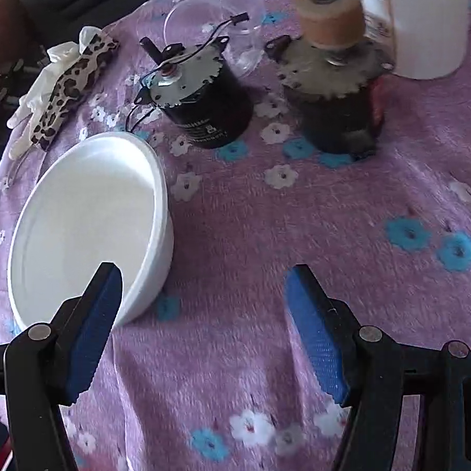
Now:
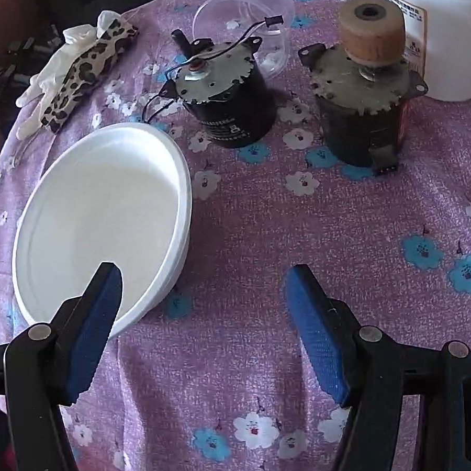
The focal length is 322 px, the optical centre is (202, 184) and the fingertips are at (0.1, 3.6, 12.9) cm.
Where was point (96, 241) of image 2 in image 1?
[84, 247]
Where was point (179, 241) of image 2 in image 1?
[156, 242]
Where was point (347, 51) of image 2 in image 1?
[310, 38]
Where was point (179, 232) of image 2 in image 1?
[156, 233]
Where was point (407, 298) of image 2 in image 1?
[396, 282]
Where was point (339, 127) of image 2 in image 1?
[313, 116]
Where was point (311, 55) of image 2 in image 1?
[276, 48]
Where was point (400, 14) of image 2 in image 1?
out of view
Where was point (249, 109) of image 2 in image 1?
[219, 108]
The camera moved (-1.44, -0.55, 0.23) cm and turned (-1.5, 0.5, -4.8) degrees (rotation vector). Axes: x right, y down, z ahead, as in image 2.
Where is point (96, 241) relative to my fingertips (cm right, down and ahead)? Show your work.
Match in image 1: (84, 247)
Lens distortion: too large to triangulate
Depth by eye ≈ 23.6 cm
Right of the camera ≈ -8.2 cm
Down from the camera ≈ 4.4 cm
Offset = (right, down, depth) − fingertips = (-8.2, 4.4, 23.6) − (0.1, 3.6, 12.9) = (-8.3, 0.8, 10.7) cm
Would closing now pinch that exact spot? no
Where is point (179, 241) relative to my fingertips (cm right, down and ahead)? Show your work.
Match in image 1: (156, 242)
Lens distortion: small
Corrected for the turn = (156, 242) rotated by (1.5, -0.5, 4.8) degrees = (149, 229)
Parallax in x = 149 − 179 = -30 px
Pixels from centre = 149 − 202 = -53 px
Depth = (focal length × move right − pixels from centre × move ahead) ÷ parallax = (322 × (-1.44) − (-53) × 0.23) ÷ (-30) = (-463.68 − (-12.19)) ÷ (-30) = -451.49 ÷ (-30) = 15.0 cm
Right of the camera = (x − centre x) × depth ÷ focal length = (179 − 202) × 15.0 ÷ 322 = -1.1 cm
Down from the camera = (y − centre y) × depth ÷ focal length = (241 − 184) × 15.0 ÷ 322 = 2.7 cm
Offset = (right, down, depth) − fingertips = (-1.1, 2.7, 15.0) − (0.1, 3.6, 12.9) = (-1.2, -0.9, 2.1) cm
Would closing now pinch that exact spot? no
